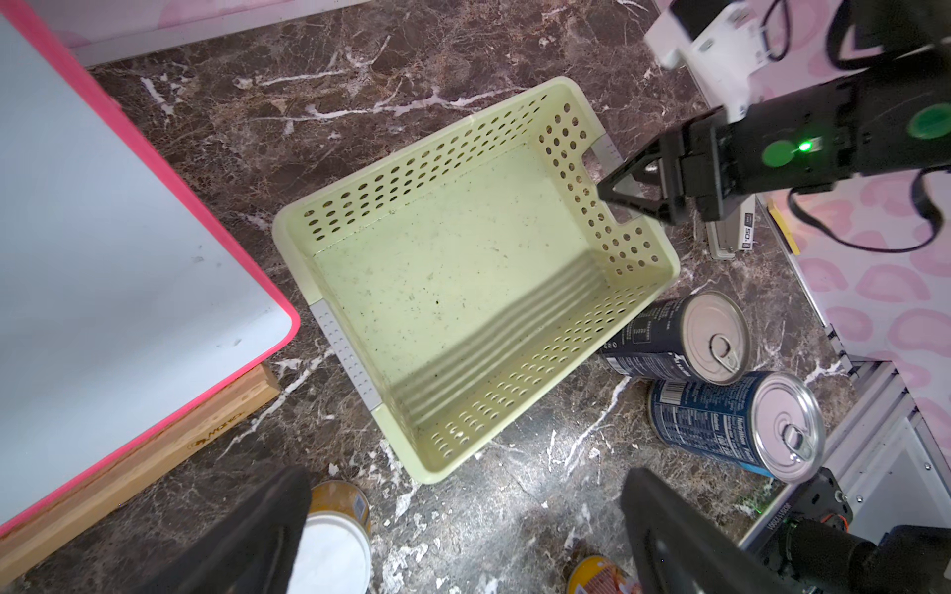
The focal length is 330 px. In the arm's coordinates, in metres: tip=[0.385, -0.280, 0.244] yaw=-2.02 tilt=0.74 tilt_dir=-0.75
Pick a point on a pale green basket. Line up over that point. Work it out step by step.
Pale green basket: at (453, 288)
Where the gripper would land: (402, 412)
Offset right in the image ≈ 0.046 m
Offset up in the image ≈ 0.111 m
Image right, in the arm's axes = (cos(yaw), sin(yaw)) = (cos(-2.02), sin(-2.02)) = (-0.434, -0.901)
Image up, in the arm's axes = (-sin(yaw), cos(yaw)) = (0.901, -0.434)
Move = offset right × image right + offset up × image up = 0.046 × (-0.434, -0.901) + 0.111 × (0.901, -0.434) = (0.080, -0.090) m
Target = tip + move = (0.385, -0.280) + (0.080, -0.090) = (0.465, -0.370) m
Length of the move = √(0.080² + (-0.090)²) = 0.120 m
Lined up already (within 0.02 m)? 0.120 ≥ 0.02, so no
